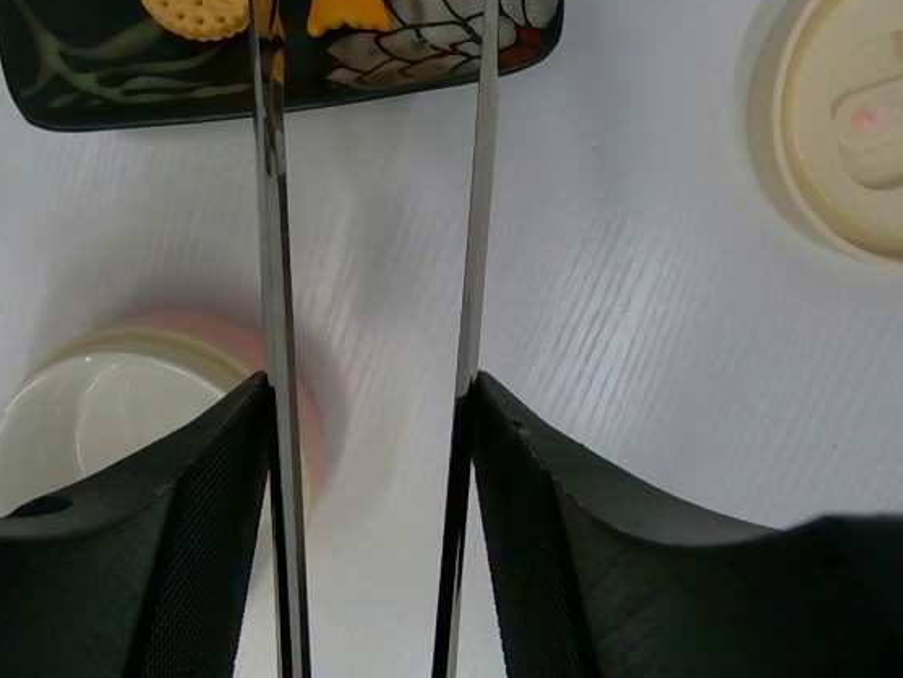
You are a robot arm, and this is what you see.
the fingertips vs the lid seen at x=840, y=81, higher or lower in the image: Lower
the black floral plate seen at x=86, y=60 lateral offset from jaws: 10.1 cm to the left
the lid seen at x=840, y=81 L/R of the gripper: Right
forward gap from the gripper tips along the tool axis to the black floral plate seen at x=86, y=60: 12.7 cm
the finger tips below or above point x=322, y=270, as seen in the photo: Below
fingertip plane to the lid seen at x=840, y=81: 11.3 cm
